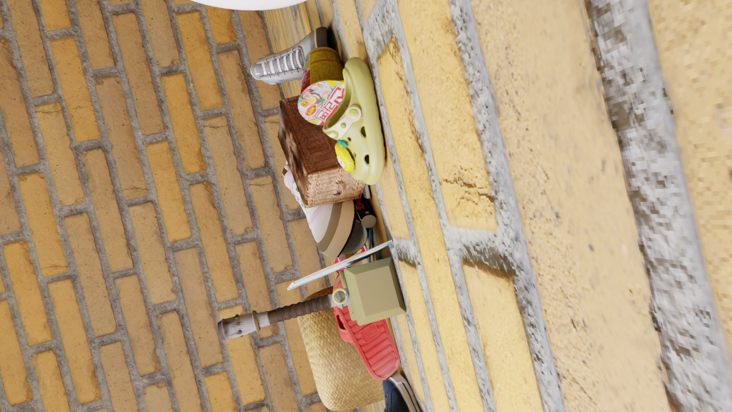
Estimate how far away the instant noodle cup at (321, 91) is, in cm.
91.1
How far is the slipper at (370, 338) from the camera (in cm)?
111.1
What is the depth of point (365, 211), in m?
0.989
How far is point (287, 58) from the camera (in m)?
1.010
